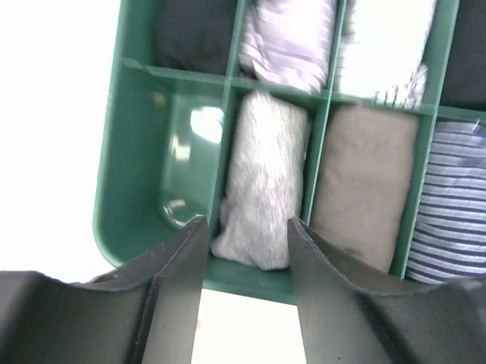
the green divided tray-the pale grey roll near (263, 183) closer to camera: The pale grey roll
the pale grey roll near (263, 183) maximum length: 105 mm
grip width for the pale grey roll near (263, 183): 49 mm
